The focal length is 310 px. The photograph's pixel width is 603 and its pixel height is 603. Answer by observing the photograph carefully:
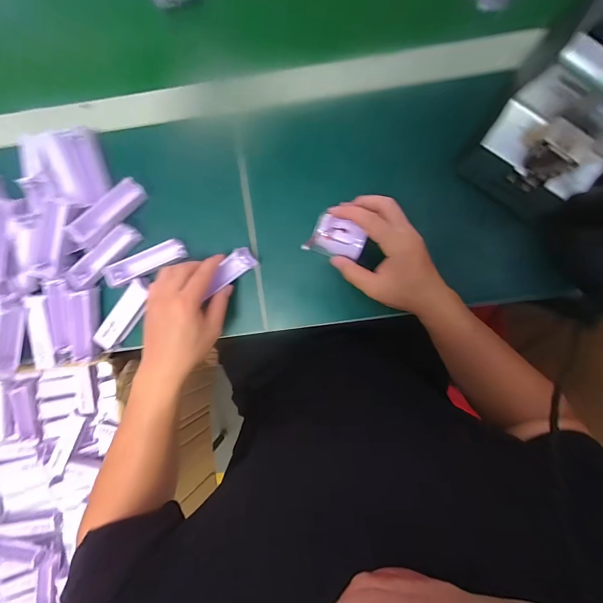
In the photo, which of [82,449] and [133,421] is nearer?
[133,421]

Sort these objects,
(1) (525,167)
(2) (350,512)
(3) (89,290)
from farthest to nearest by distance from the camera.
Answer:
(2) (350,512), (3) (89,290), (1) (525,167)

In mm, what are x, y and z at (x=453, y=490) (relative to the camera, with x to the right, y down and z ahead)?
(196, 243, 400)

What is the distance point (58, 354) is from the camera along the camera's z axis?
42.1 centimetres

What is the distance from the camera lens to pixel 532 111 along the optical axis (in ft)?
1.05

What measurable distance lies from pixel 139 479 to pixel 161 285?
8.79 inches

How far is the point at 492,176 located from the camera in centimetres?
36.8

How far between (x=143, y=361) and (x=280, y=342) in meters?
0.30

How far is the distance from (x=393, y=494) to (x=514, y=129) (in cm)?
49.8

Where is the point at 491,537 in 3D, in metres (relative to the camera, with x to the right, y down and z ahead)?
(0.221, 0.274, 0.362)

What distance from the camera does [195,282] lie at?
35.4 cm

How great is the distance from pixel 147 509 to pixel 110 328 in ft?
0.74

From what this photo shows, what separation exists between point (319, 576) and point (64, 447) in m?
0.48

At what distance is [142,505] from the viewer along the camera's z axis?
0.36 m

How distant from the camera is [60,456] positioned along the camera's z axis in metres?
0.54

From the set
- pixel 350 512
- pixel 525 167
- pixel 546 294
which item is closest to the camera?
pixel 525 167

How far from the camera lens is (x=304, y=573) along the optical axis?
497 millimetres

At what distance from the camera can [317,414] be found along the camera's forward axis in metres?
0.57

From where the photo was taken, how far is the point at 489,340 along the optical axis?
1.255 feet

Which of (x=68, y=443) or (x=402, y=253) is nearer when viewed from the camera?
(x=402, y=253)

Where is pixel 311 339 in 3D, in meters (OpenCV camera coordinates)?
(0.019, 0.074, 0.600)

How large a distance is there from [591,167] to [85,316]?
61.9 centimetres

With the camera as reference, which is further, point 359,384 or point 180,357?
point 359,384
